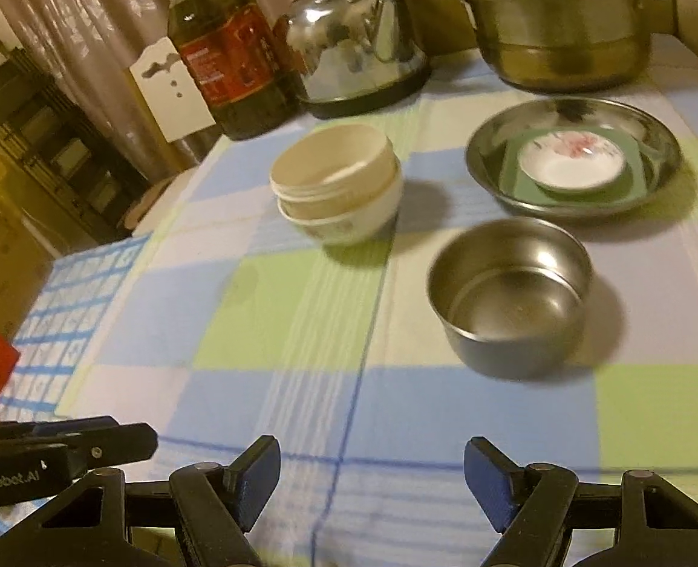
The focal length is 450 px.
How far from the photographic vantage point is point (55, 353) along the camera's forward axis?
113.4cm

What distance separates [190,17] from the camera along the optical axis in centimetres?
60.2

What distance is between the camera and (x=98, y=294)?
1241mm

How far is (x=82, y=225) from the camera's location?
80.55 inches

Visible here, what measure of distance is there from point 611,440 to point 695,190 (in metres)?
0.275

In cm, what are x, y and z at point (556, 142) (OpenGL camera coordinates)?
(21.3, 15.3, -42.3)

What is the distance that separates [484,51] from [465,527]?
59.7 cm

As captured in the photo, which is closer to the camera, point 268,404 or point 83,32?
point 268,404

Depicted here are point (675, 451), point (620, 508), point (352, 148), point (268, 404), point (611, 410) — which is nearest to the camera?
point (620, 508)

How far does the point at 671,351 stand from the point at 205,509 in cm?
30.2

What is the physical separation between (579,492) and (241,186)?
0.635 metres

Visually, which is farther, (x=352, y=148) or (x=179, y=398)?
(x=352, y=148)

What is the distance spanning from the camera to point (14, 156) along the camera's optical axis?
1.707m

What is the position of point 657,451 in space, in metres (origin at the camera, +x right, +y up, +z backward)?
(0.185, -0.095, -0.211)

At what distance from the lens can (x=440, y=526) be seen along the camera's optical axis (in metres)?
0.238

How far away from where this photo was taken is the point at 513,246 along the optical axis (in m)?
0.335

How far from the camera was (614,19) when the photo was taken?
1.352 feet

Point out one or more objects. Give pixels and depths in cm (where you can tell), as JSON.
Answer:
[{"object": "tiered steamer pot", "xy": [560, 9], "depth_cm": 42.5}, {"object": "large oil bottle", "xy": [227, 58], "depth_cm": 65.5}, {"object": "green dish", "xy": [512, 184]}, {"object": "steel bowl", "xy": [510, 297], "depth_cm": 33.4}, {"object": "small white flowered saucer", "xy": [575, 161], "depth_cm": 40.9}, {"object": "shiny kettle", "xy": [358, 49], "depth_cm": 60.6}]
